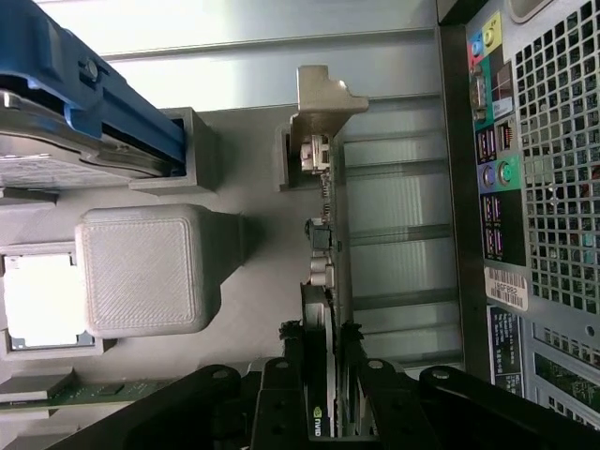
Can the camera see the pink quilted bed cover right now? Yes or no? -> no
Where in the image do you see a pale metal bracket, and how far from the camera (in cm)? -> (x=319, y=103), 10 cm
